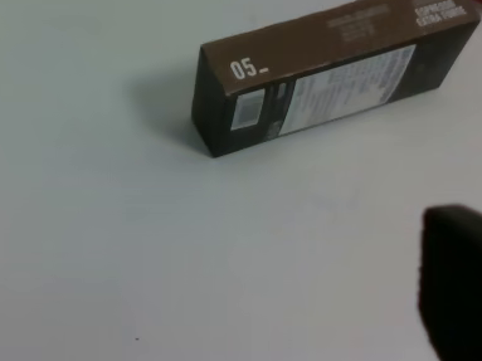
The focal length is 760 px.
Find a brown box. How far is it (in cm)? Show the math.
Position in the image: (336, 63)
Opposite edges: (191, 106), (480, 21)
Size in the image = √((480 − 191)² + (106 − 21)²) = 301 px
Physical size ≈ 15.9 cm
Distance = focal length × physical size ÷ size in the image = 760 × 15.9 ÷ 301 = 40.1 cm
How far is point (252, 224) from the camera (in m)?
0.40
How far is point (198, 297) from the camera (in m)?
0.38
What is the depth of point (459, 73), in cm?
46.5
